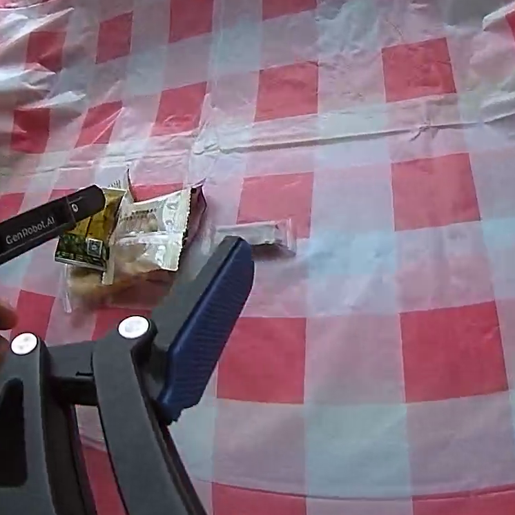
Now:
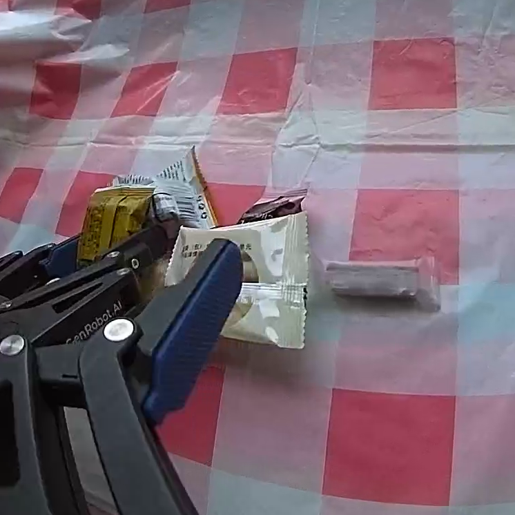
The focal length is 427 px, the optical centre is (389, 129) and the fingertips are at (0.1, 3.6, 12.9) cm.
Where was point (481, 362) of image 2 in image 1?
[325, 293]
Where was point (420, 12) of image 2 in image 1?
[293, 43]
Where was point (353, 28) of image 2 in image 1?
[245, 62]
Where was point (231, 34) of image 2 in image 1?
[159, 75]
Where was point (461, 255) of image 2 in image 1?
[312, 217]
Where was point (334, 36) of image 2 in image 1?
[231, 69]
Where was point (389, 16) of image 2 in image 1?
[270, 49]
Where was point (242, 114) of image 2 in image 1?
[168, 134]
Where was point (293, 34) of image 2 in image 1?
[202, 71]
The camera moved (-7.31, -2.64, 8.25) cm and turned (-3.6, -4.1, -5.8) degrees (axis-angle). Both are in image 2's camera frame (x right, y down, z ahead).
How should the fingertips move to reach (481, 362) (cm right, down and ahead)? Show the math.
In image 1: (325, 293)
Lens distortion: too large to triangulate
Estimated depth: about 17.2 cm
Right of the camera: about 4.2 cm
Down from the camera: about 10.7 cm
Offset = (right, down, depth) - fingertips = (4.2, 10.7, 17.2) - (0.1, 3.6, 12.9) = (4.1, 7.1, 4.3) cm
Between the fingers? no
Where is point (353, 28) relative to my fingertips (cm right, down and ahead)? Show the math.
In image 1: (245, 62)
Lens distortion: too large to triangulate
Estimated depth: about 30.0 cm
Right of the camera: about -2.6 cm
Down from the camera: about -7.3 cm
Offset = (right, down, depth) - fingertips = (-2.6, -7.3, 30.0) - (0.1, 3.6, 12.9) = (-2.7, -10.9, 17.1) cm
Between the fingers? no
